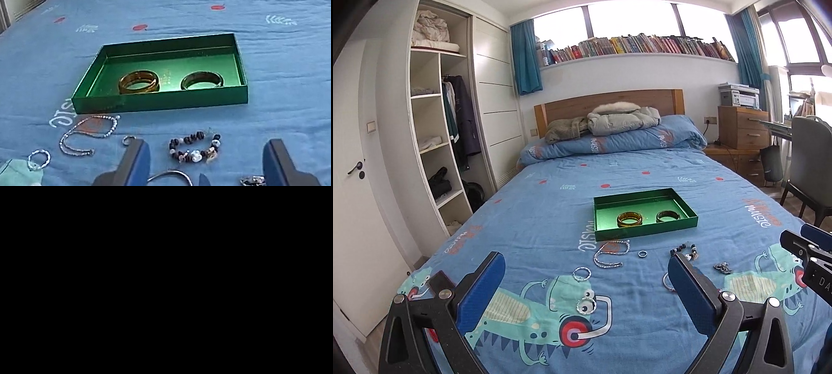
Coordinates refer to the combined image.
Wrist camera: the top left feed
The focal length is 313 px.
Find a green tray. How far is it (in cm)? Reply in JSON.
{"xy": [160, 100], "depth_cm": 50.3}
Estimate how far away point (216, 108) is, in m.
0.504
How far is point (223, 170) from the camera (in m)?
0.384
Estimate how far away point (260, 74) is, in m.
0.591
